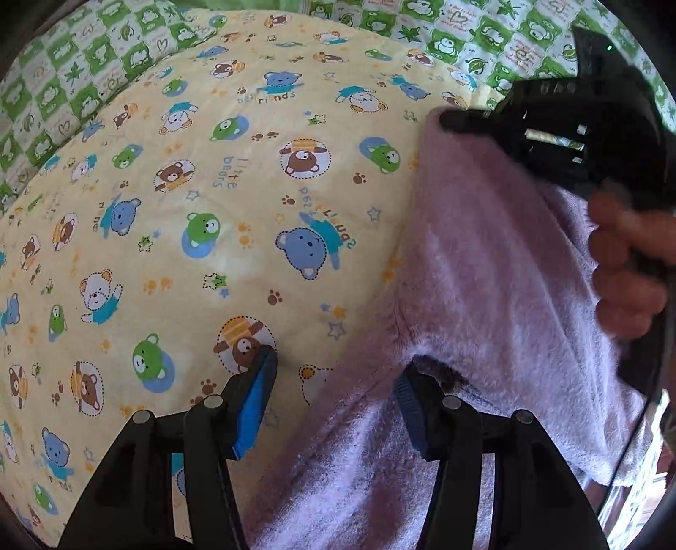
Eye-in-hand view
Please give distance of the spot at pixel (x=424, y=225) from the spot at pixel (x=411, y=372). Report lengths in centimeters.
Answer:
7.4 cm
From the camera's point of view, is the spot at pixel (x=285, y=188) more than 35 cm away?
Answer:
no
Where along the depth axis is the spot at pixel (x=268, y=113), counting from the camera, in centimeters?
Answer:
16.0 cm
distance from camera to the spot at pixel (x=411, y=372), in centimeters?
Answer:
9.8 cm
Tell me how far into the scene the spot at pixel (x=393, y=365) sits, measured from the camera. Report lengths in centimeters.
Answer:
10.3 cm
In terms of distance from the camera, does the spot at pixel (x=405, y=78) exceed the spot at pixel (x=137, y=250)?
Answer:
yes
